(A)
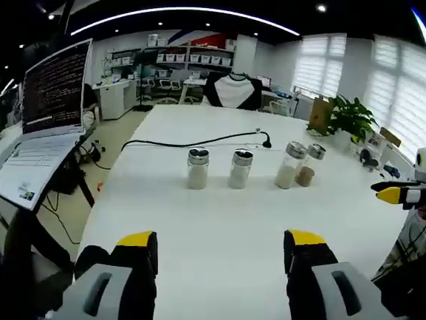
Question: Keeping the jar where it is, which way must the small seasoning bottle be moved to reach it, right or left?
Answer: right

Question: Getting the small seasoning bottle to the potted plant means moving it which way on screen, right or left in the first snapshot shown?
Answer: right

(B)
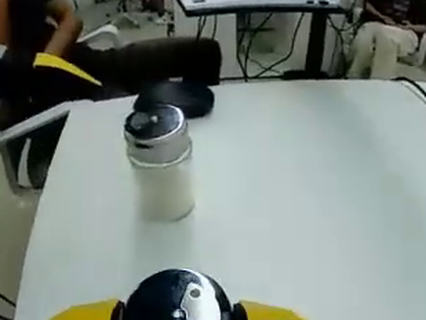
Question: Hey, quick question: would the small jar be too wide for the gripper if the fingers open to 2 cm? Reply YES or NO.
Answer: YES

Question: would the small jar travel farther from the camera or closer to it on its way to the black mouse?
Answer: farther

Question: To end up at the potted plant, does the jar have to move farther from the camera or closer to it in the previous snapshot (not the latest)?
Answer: farther

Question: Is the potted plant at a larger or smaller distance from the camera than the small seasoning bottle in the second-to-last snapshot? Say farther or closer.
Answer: farther

